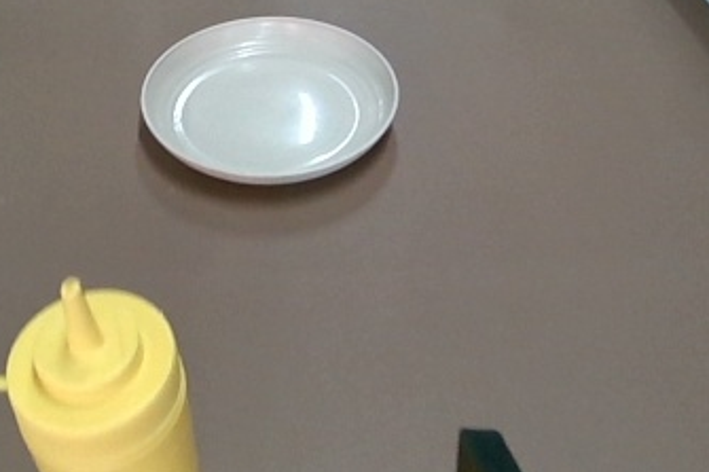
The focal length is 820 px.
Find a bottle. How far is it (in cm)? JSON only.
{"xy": [96, 386], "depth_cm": 27.1}
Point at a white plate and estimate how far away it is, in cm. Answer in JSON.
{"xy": [261, 100], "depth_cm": 65.1}
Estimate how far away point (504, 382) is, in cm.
46.2
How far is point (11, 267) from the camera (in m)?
0.533
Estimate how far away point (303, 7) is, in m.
0.758
